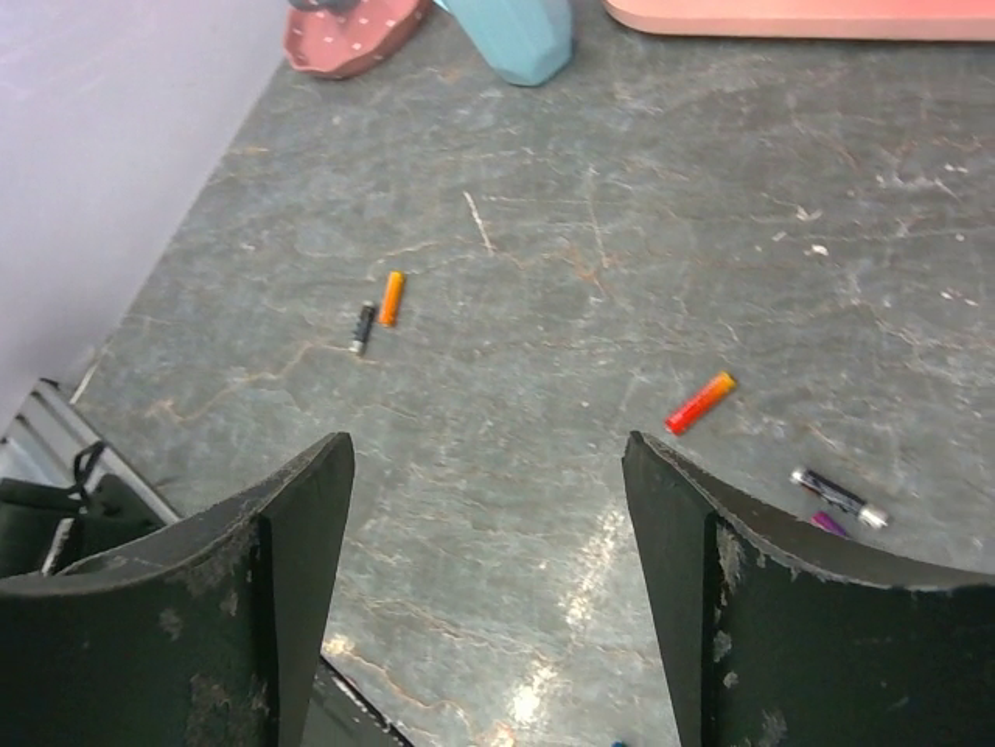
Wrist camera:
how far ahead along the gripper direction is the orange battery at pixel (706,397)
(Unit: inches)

4.5

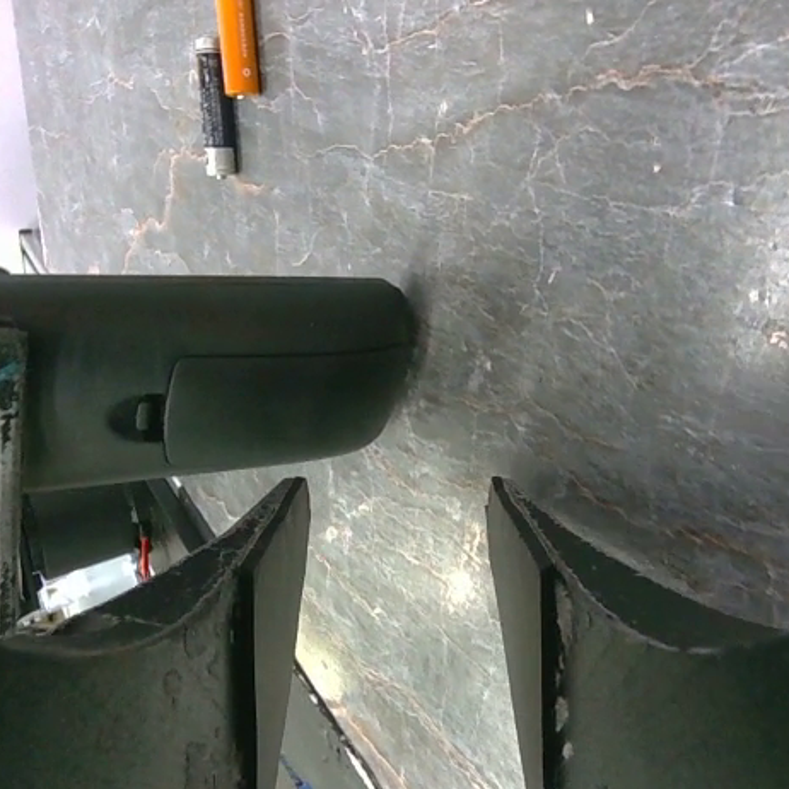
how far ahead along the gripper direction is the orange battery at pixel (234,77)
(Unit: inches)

4.8

